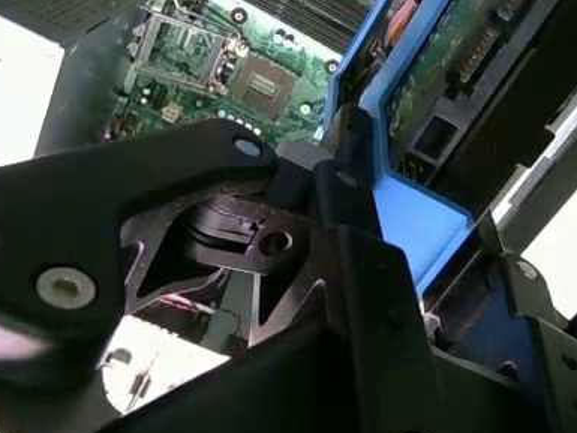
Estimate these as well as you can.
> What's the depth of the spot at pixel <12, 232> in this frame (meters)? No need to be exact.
It's 0.08 m away.
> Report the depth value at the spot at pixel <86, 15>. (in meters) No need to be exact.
It's 0.34 m away.
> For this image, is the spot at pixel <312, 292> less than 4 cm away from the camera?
no
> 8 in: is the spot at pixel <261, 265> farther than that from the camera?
no
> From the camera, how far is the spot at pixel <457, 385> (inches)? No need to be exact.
Roughly 3 in from the viewpoint.
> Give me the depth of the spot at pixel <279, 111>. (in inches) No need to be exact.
I'd say 18 in.
